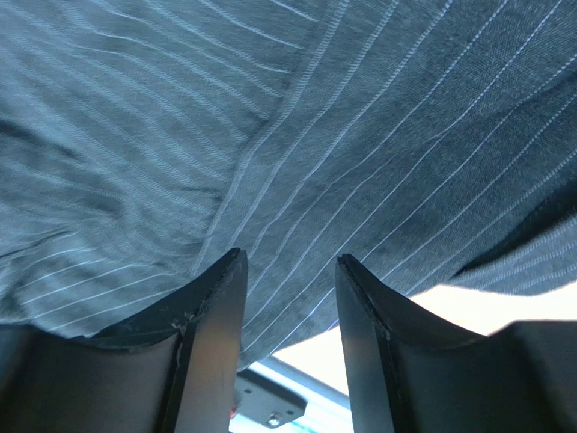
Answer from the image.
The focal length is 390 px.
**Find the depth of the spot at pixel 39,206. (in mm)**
about 223mm

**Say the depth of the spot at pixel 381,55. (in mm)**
about 126mm

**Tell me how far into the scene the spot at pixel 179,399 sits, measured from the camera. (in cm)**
about 6cm

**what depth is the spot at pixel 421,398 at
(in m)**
about 0.06m

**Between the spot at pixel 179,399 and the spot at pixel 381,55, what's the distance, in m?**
about 0.11m

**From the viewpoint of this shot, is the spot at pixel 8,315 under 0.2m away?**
nope

